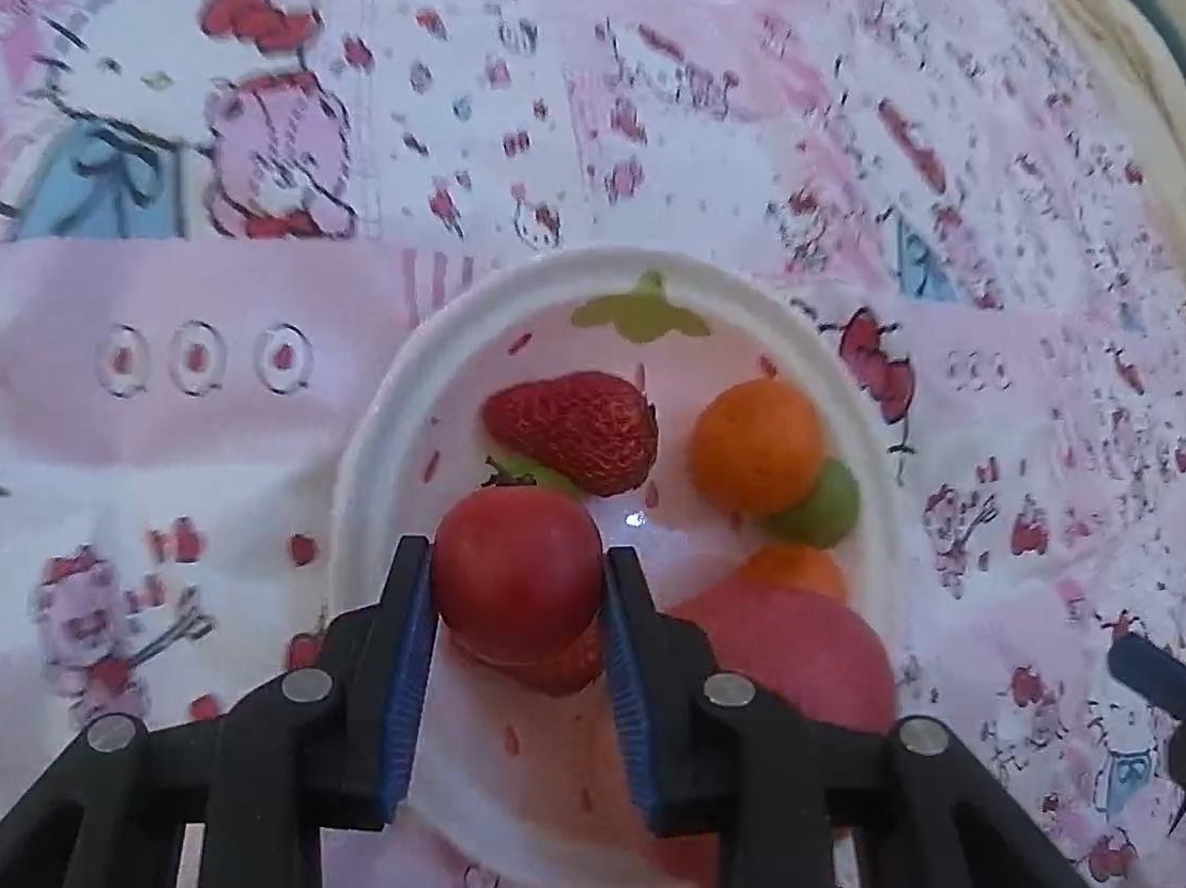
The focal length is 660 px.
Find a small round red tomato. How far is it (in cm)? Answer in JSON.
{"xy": [516, 566], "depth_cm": 10.5}
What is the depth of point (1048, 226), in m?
0.339
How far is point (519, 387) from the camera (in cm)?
18.5
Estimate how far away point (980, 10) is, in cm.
44.7
